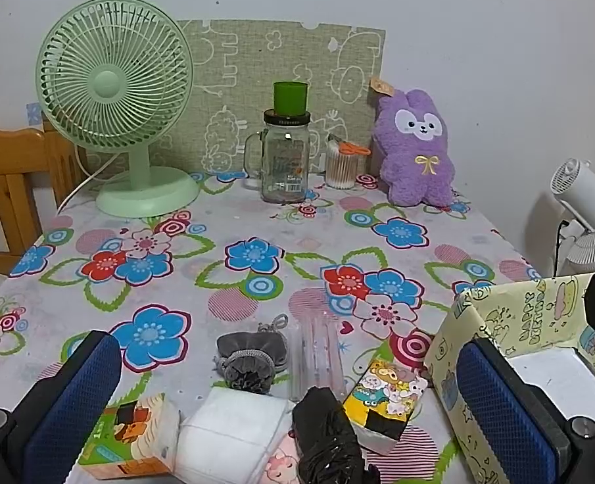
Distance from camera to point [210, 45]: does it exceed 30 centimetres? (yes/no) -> yes
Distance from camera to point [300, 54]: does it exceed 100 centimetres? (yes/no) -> no
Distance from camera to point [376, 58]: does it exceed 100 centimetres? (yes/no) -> no
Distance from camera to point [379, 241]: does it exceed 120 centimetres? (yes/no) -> no
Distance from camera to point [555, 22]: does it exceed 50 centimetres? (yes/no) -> yes
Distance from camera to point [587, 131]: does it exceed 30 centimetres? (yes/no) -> yes
